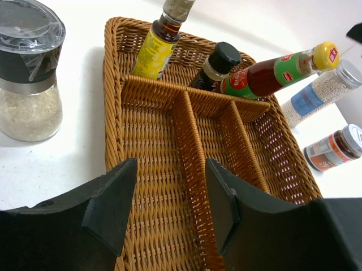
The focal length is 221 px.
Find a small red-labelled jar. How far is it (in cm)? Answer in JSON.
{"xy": [337, 148], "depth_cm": 40.5}
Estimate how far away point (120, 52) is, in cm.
35.3
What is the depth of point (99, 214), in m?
0.084
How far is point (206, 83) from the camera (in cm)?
32.6
